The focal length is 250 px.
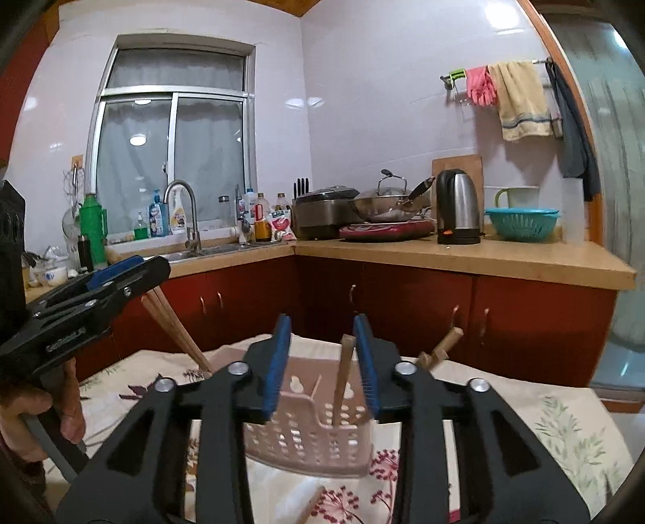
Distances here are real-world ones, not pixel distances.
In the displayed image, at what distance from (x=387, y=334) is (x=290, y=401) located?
58.3cm

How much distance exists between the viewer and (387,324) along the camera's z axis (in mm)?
716

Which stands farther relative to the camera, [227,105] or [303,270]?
[227,105]

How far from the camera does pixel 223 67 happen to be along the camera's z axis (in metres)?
1.40

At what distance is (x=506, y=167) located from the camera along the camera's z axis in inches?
30.84

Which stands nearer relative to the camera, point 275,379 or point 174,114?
point 275,379

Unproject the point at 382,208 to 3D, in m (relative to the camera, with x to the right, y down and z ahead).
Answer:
(0.226, -0.193, 0.920)

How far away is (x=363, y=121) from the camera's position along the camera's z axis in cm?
132.4

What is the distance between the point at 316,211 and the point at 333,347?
686 mm

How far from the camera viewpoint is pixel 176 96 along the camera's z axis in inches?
45.53

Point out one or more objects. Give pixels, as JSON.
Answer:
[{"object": "bench", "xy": [564, 423]}]

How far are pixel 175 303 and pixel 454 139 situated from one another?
1.34 m

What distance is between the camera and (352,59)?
1253 millimetres

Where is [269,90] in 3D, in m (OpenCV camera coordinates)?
(-0.395, -1.229, 1.477)

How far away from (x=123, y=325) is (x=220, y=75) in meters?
1.82

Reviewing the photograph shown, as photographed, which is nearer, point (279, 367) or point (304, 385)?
point (279, 367)

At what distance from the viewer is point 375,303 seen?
2.444 ft

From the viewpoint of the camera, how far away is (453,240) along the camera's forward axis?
0.66 m
